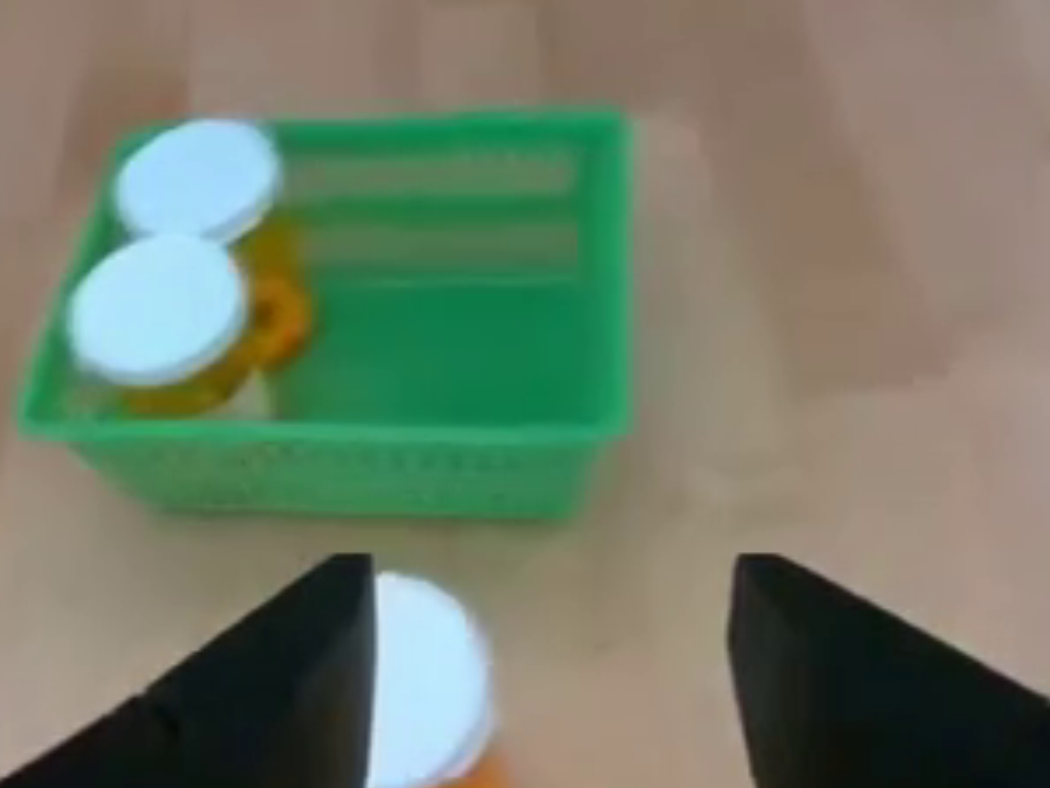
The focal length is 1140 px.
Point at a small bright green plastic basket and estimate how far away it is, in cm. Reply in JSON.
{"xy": [453, 397], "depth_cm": 33.7}
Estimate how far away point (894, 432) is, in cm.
30.9
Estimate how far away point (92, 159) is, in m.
0.428
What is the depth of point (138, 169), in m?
0.315
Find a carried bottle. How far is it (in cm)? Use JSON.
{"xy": [204, 173], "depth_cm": 31.0}
